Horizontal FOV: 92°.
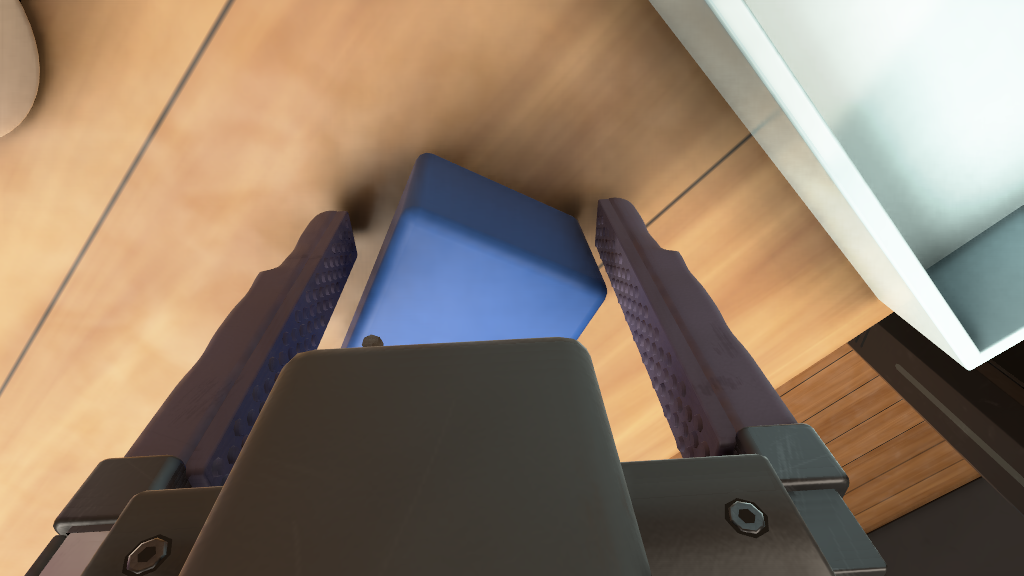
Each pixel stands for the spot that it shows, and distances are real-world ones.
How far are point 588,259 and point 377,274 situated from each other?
60 millimetres

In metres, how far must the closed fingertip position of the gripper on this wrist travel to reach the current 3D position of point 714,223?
0.088

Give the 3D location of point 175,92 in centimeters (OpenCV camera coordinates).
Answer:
(-9.9, -5.7, 14.6)

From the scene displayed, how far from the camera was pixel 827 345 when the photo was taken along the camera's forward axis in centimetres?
21.8

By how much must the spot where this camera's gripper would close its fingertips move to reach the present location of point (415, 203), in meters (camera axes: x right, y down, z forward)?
(-0.012, -0.001, -0.044)

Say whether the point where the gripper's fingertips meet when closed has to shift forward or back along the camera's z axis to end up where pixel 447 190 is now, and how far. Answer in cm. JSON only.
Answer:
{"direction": "back", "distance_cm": 2.9}

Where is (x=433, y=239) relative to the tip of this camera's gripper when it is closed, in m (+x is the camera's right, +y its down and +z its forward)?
(-0.007, 0.008, -0.044)

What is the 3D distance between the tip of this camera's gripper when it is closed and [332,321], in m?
0.071

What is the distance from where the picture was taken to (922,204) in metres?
0.177

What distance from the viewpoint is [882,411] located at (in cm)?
138.1

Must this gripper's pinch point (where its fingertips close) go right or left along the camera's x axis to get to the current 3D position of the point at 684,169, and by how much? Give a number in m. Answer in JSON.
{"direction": "right", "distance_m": 0.071}

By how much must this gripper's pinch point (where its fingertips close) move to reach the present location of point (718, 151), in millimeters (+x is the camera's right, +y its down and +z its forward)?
(82, -26, 1)

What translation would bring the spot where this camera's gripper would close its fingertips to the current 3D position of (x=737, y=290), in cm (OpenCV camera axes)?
(10.2, 2.1, 3.2)

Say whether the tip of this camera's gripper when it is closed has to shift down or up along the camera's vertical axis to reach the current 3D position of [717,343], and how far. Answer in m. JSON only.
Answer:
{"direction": "down", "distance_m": 0.031}

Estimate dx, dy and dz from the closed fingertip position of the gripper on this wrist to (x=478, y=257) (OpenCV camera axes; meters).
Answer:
(0.004, 0.013, -0.041)

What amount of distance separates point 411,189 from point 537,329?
0.168ft

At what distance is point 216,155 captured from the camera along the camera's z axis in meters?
0.157

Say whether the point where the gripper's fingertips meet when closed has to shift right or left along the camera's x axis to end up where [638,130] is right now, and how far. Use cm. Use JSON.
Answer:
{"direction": "right", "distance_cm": 5.3}

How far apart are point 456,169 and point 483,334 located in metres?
0.054

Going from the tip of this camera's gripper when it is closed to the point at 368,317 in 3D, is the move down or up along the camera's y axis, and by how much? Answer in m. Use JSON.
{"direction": "down", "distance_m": 0.028}
